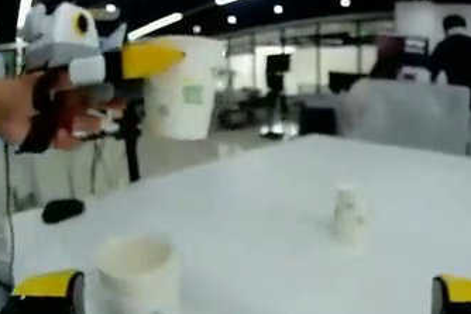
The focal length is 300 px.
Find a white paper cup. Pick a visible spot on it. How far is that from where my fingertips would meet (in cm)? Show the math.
Where the fingertips would meet: pixel (278, 269), depth ≈ 12.8 cm
White paper cup: pixel (178, 93), depth ≈ 23.3 cm
Forward = object depth - fingertip depth = 23.3 - 12.8 = 10.5 cm
Right of the fingertips ≈ -7.2 cm
Down from the fingertips ≈ -9.9 cm
Distance = sqrt(forward^2 + right^2 + down^2) = sqrt(10.5^2 + (-7.2)^2 + (-9.9)^2) = 16.1 cm
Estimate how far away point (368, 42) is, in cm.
534.0
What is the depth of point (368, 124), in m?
1.179
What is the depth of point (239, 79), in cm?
619.4
